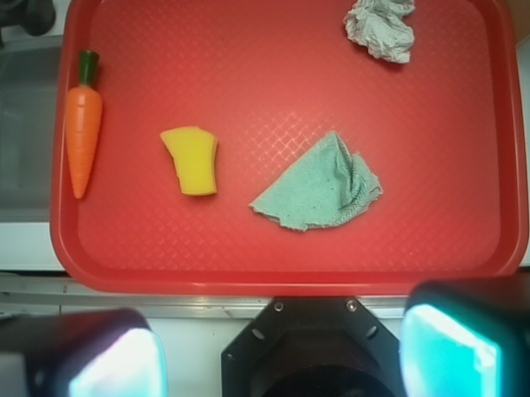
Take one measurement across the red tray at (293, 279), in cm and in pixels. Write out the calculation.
True span ≈ 41.6 cm
Opposite edges: (55, 131), (522, 131)
Span in the image = 522 − 55 = 467 px
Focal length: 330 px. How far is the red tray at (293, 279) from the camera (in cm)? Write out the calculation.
Distance from the camera = focal length × true span / span in the image = 330 × 41.6 / 467 = 29.4 cm
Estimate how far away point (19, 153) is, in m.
0.286
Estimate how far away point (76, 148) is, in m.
0.269
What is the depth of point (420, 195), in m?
0.294
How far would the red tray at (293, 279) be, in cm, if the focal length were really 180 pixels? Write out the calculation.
Distance from the camera = focal length × true span / span in the image = 180 × 41.6 / 467 = 16.0 cm
